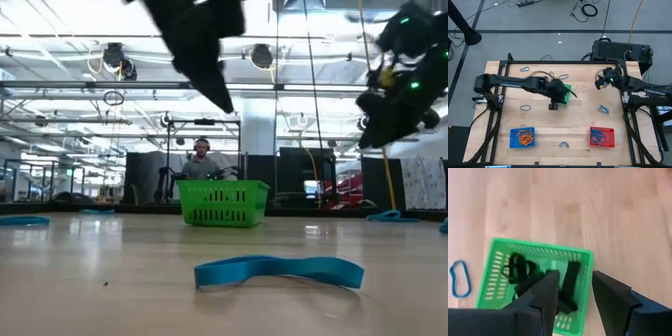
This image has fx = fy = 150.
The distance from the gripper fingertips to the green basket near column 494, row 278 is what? ~6.6 in
